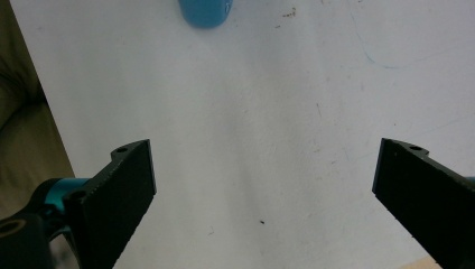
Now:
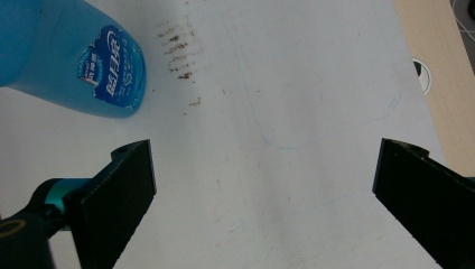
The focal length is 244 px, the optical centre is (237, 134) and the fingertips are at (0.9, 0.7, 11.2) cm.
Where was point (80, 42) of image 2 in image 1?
out of view
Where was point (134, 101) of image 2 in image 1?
[226, 4]
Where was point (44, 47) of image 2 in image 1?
out of view
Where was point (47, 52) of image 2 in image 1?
out of view
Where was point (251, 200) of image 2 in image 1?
[354, 126]
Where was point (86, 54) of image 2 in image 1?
out of view
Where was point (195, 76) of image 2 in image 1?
out of view
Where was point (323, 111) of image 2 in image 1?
[431, 25]
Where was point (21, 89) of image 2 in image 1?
out of view
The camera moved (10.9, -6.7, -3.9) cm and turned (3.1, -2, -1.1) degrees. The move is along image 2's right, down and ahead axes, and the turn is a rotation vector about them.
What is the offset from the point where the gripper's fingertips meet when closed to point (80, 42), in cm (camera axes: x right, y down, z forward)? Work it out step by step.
In image 1: out of view, so can't triangulate
Estimated depth: about 15.7 cm
Right of the camera = (x - centre x) * depth / focal length = (80 - 237) * 15.7 / 244 = -10.1 cm
Down from the camera = (y - centre y) * depth / focal length = (42 - 134) * 15.7 / 244 = -5.9 cm
From the fingertips = (right, down, depth) - fingertips = (-10.1, -5.9, 15.7) - (0.9, 0.7, 11.2) = (-11.0, -6.6, 4.5) cm
Is that point where the fingertips would close? no
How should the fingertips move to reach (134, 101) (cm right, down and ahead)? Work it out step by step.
In image 1: (226, 4)
Lens distortion: small
With the camera's turn undone = (226, 4) rotated by (-3.1, 2, 1.1) degrees = (237, 20)
Disparity in x = 237 - 134 = 103 px
Pixels from centre = 237 - 237 = 0 px
Depth = (focal length * move right - pixels from centre * move ahead) / disparity = (244 * 10.9 - 0 * (-3.9)) / 103 = (2659.6 - 0) / 103 = 2659.6 / 103 = 25.8 cm
Right of the camera = (x - centre x) * depth / focal length = (134 - 237) * 25.8 / 244 = -10.9 cm
Down from the camera = (y - centre y) * depth / focal length = (101 - 134) * 25.8 / 244 = -3.5 cm
From the fingertips = (right, down, depth) - fingertips = (-10.9, -3.5, 25.8) - (0.9, 0.7, 11.2) = (-11.8, -4.2, 14.6) cm
Is that point where the fingertips would close? no
